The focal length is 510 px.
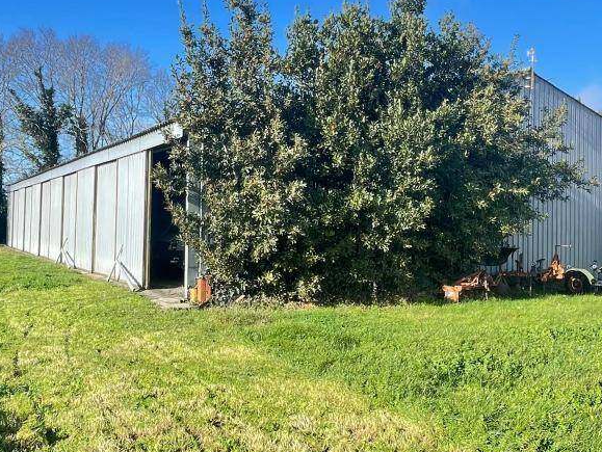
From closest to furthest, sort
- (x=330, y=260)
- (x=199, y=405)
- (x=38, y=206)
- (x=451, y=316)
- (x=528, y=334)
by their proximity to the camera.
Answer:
(x=199, y=405), (x=528, y=334), (x=451, y=316), (x=330, y=260), (x=38, y=206)

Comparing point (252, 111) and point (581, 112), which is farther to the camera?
point (581, 112)

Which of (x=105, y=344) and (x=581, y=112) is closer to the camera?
(x=105, y=344)

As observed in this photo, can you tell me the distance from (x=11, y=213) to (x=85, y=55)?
10.8 m

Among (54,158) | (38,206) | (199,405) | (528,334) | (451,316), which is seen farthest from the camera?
(54,158)

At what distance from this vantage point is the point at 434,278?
947cm

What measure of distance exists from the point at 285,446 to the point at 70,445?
140cm

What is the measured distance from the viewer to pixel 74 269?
1507 cm

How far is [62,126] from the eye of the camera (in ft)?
99.0

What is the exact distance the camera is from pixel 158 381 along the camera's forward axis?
4.82 meters

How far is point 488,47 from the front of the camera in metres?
9.62

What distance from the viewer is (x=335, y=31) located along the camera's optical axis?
900 centimetres

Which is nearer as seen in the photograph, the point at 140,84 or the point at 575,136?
the point at 575,136

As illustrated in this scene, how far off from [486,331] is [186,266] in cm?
540

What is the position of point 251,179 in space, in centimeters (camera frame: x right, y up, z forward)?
(-74, 74, 810)

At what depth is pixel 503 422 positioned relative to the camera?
11.6 feet

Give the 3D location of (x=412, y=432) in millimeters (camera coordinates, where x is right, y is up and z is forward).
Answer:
(780, -1426, 3501)

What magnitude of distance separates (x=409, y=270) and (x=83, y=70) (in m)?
29.5

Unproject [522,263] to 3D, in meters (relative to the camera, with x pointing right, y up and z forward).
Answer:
(5.61, -0.94, 12.43)

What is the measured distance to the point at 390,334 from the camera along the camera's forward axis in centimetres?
606

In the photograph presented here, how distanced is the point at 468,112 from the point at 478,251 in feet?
8.38

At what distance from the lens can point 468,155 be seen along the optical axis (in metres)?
9.05

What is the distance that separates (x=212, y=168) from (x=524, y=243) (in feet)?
26.8
